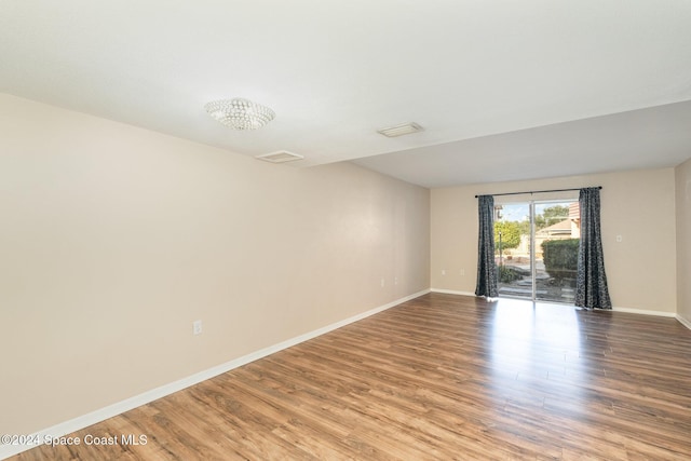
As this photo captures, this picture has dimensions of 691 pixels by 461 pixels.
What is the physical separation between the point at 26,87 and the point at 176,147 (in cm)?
103

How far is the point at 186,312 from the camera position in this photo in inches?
115

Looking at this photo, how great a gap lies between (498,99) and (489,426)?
2.24 m

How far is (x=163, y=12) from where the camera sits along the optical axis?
1258 mm

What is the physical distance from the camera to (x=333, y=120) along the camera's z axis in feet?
8.00

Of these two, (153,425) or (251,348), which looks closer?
(153,425)

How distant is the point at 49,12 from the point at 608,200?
7365 mm

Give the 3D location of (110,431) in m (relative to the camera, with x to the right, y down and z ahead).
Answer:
(-1.66, 1.42, 2.25)

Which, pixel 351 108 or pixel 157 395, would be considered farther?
pixel 157 395

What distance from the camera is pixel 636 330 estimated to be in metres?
4.41

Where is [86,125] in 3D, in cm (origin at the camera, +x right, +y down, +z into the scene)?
(-190, -77, 234)

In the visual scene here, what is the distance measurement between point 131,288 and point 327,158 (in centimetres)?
223

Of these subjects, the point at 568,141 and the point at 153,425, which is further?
the point at 568,141

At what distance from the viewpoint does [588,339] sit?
406cm

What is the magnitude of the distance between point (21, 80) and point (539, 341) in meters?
5.30

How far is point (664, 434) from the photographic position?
2.14 m

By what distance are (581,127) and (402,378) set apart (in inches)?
121

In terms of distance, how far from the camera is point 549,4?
1210 mm

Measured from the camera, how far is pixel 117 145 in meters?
2.48

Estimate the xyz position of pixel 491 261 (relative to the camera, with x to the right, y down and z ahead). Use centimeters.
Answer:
(307, 66, 668)

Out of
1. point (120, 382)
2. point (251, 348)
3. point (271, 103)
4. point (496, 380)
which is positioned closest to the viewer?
point (271, 103)

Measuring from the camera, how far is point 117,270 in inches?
98.1

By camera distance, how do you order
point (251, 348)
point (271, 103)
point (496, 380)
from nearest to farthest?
point (271, 103) → point (496, 380) → point (251, 348)
